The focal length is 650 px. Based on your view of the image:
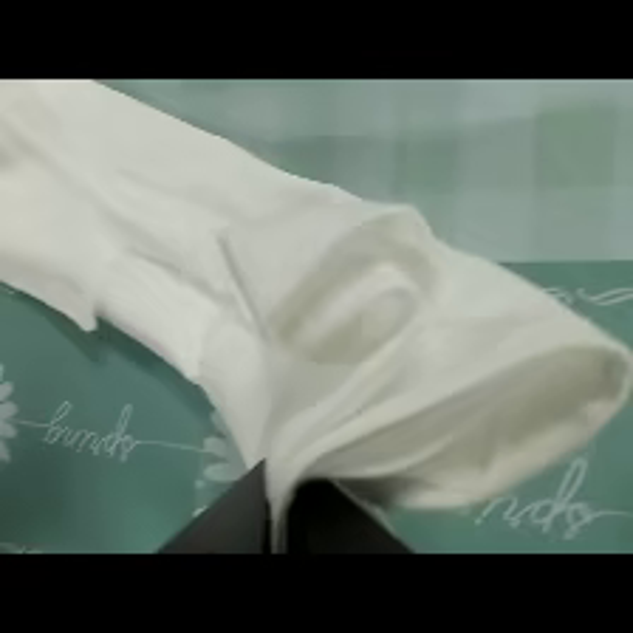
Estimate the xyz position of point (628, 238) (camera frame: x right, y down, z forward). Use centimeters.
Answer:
(18.1, -5.8, 33.3)

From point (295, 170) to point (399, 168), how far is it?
7.1 centimetres

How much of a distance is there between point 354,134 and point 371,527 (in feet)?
1.02

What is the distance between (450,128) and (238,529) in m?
0.30

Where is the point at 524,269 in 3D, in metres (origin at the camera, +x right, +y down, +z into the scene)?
(0.138, -0.045, 0.358)

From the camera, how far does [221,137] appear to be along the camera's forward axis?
44.8cm

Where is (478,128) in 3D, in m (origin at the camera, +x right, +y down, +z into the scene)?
(0.115, -0.126, 0.365)

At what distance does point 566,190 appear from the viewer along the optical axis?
0.35 meters

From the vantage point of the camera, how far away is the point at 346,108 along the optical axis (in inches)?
15.85

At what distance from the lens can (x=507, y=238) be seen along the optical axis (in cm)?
36.3

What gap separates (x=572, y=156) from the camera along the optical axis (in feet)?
1.13

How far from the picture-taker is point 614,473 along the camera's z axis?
0.33 metres

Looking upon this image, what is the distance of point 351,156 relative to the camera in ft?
1.32

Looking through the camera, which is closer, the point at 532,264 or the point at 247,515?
the point at 247,515

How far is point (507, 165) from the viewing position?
0.36 m

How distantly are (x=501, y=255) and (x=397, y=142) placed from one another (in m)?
0.09

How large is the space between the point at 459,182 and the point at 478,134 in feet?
0.09

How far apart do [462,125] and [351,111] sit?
70 mm

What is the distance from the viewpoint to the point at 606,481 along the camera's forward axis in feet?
1.10

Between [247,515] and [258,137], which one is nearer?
[247,515]

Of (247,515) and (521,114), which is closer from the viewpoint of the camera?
(247,515)
